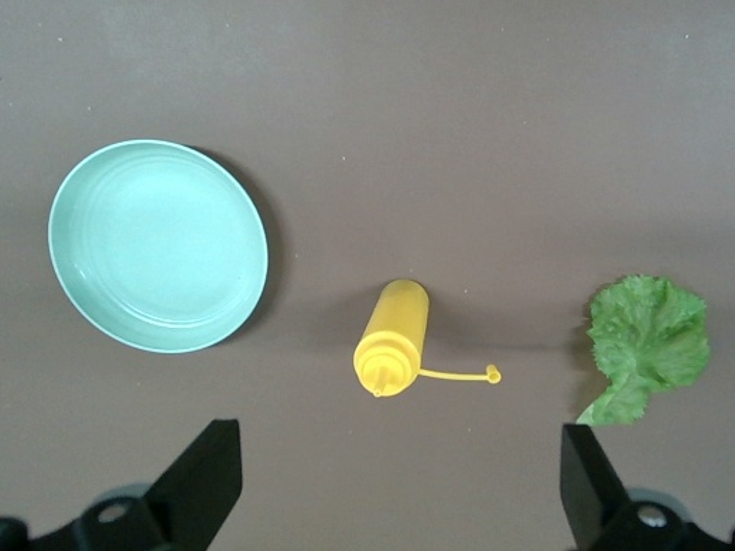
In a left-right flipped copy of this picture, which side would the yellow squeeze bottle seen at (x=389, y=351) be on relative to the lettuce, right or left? Right
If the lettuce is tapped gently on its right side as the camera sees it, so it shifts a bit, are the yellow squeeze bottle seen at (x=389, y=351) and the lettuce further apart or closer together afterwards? Closer together
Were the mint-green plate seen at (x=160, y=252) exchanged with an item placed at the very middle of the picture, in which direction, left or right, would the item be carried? Left
